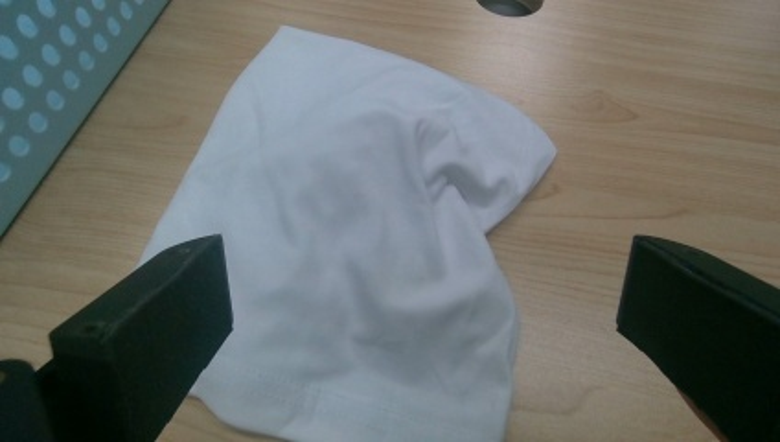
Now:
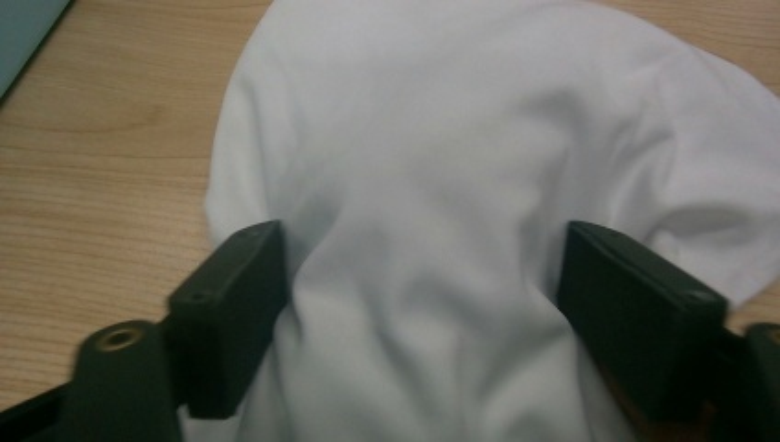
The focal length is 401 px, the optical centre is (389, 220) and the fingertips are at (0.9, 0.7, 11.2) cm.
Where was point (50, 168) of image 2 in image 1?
[120, 147]
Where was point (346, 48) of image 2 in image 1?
[291, 87]
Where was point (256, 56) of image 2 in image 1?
[241, 89]
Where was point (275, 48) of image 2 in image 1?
[252, 85]
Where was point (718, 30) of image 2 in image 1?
[521, 83]
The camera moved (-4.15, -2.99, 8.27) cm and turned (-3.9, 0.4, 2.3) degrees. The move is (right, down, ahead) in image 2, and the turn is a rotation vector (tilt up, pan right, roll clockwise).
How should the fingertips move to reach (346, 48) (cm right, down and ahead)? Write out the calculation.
Match in image 1: (291, 87)
Lens distortion: small
With the camera's turn undone = (291, 87) rotated by (3.9, -0.4, -2.3) degrees = (280, 60)
Disparity in x = 280 − 346 = -66 px
Pixels from centre = 280 − 389 = -109 px
Depth = (focal length × move right − pixels from centre × move ahead) ÷ disparity = (401 × (-4.15) − (-109) × 8.27) ÷ (-66) = (-1664.15 − (-901.43)) ÷ (-66) = -762.72 ÷ (-66) = 11.6 cm
Right of the camera = (x − centre x) × depth ÷ focal length = (346 − 389) × 11.6 ÷ 401 = -1.2 cm
Down from the camera = (y − centre y) × depth ÷ focal length = (48 − 220) × 11.6 ÷ 401 = -5.0 cm
From the fingertips = (right, down, depth) − fingertips = (-1.2, -5.0, 11.6) − (0.9, 0.7, 11.2) = (-2.1, -5.7, 0.4) cm
Between the fingers? no
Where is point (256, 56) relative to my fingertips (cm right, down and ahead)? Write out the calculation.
Match in image 1: (241, 89)
Lens distortion: small
With the camera's turn undone = (241, 89) rotated by (3.9, -0.4, -2.3) degrees = (228, 64)
Disparity in x = 228 − 256 = -28 px
Pixels from centre = 228 − 389 = -161 px
Depth = (focal length × move right − pixels from centre × move ahead) ÷ disparity = (401 × (-4.15) − (-161) × 8.27) ÷ (-28) = (-1664.15 − (-1331.47)) ÷ (-28) = -332.68 ÷ (-28) = 11.9 cm
Right of the camera = (x − centre x) × depth ÷ focal length = (256 − 389) × 11.9 ÷ 401 = -3.9 cm
Down from the camera = (y − centre y) × depth ÷ focal length = (56 − 220) × 11.9 ÷ 401 = -4.9 cm
From the fingertips = (right, down, depth) − fingertips = (-3.9, -4.9, 11.9) − (0.9, 0.7, 11.2) = (-4.8, -5.6, 0.7) cm
Between the fingers? no
